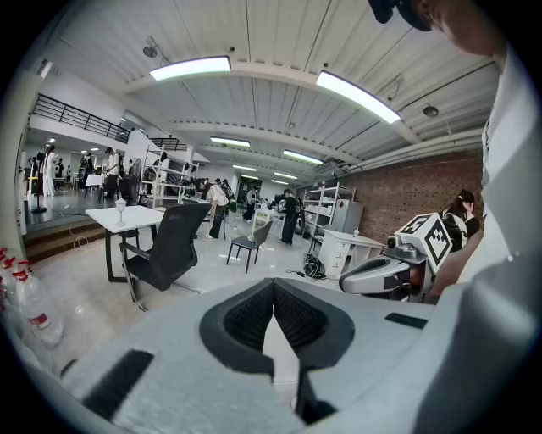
Guess how far the surface at [196, 207] is from the lens. Measure in m. Number only.
Answer: 0.77
What's the depth of the surface at [220, 244] in this frame (m)? Number only.
Answer: 2.51
What distance separates the surface at [244, 180] from the camera (m)? Number only.
Answer: 5.07
Estimate the camera's range to the surface at [383, 191]. Measure in m. Number only.
Answer: 2.39
